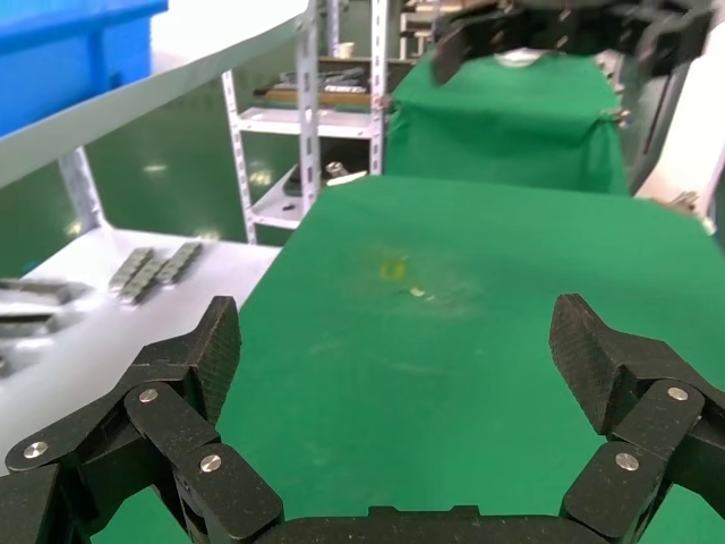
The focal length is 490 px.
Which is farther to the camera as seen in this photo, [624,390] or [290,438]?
[290,438]

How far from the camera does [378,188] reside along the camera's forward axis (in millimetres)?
841

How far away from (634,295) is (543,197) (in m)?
0.26

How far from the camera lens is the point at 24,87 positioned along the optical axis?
27.3cm

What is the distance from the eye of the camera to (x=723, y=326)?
55.7cm

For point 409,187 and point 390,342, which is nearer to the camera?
point 390,342

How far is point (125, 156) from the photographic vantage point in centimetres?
315.4

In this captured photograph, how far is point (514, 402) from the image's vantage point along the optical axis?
466 mm

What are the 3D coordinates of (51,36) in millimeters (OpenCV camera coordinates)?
(-172, -130, 270)

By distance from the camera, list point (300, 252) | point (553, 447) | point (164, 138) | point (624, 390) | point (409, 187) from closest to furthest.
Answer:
point (624, 390) < point (553, 447) < point (300, 252) < point (409, 187) < point (164, 138)

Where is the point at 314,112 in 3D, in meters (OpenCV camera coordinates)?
(-0.073, -0.240, 0.744)

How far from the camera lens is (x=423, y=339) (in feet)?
1.76

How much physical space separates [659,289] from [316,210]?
1.597ft

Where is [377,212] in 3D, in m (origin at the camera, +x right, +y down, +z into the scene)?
(0.024, -0.092, 0.769)

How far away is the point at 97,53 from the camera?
1.035 ft

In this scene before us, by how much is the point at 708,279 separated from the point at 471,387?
0.38m

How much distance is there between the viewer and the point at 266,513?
0.250 ft

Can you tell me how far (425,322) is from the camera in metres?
0.56

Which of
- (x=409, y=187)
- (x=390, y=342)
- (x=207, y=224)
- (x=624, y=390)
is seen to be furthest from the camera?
(x=207, y=224)

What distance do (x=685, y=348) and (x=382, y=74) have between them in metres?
1.04

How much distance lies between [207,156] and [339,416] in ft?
9.85

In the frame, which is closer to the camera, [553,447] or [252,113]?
[553,447]

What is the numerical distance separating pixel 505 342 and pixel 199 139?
3295 millimetres
